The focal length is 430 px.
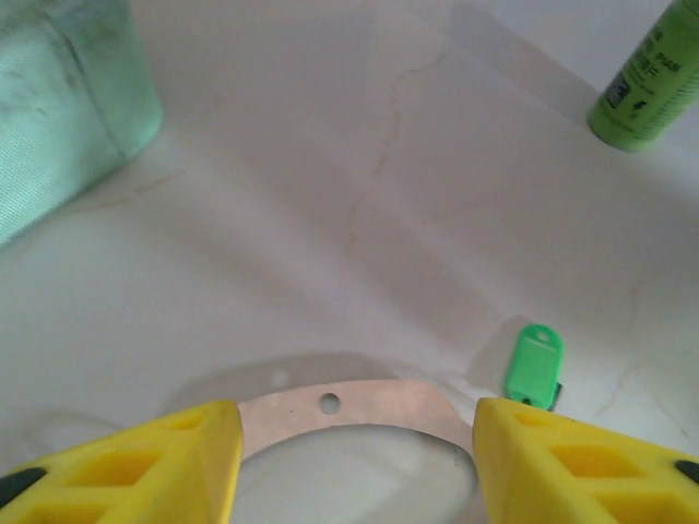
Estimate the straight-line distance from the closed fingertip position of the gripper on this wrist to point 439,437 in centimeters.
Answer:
11.2

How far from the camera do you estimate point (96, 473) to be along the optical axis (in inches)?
2.68

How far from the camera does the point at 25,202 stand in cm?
20.1

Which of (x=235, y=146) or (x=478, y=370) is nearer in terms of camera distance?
(x=478, y=370)

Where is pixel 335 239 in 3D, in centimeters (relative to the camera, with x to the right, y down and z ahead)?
(-0.8, -1.2, 23.5)

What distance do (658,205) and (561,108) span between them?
3.85 inches

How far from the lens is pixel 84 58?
187 millimetres

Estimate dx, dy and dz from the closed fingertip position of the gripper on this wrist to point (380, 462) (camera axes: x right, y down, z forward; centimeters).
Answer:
(1.1, 5.1, 8.8)

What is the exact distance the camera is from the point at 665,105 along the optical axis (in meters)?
0.270

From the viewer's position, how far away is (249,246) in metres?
0.227

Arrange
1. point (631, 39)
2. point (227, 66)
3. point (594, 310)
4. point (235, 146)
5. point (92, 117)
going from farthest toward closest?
1. point (631, 39)
2. point (227, 66)
3. point (235, 146)
4. point (594, 310)
5. point (92, 117)

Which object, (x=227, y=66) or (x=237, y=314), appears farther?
(x=227, y=66)

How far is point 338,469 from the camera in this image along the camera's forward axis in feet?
0.584

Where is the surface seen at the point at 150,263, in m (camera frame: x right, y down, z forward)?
(-0.100, 0.001, 0.214)

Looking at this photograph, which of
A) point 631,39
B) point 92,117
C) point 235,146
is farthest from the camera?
point 631,39

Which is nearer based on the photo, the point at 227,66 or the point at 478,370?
the point at 478,370

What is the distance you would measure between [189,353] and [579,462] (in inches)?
6.53

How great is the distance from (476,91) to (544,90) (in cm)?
5.7

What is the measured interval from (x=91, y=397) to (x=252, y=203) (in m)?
0.122

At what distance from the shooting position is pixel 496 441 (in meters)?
0.080

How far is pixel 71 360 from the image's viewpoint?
0.186m

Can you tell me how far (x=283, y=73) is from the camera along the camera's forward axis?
30.0cm

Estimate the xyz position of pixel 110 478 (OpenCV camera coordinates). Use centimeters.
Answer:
(-4.0, 3.7, 7.2)

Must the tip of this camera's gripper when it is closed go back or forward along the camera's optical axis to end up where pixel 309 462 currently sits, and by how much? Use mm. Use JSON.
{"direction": "forward", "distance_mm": 85}

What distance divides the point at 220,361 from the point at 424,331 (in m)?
0.099

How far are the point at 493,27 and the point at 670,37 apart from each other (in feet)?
0.488

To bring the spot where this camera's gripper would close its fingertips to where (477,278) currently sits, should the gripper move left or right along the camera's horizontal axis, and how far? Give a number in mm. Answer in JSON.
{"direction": "right", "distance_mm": 68}
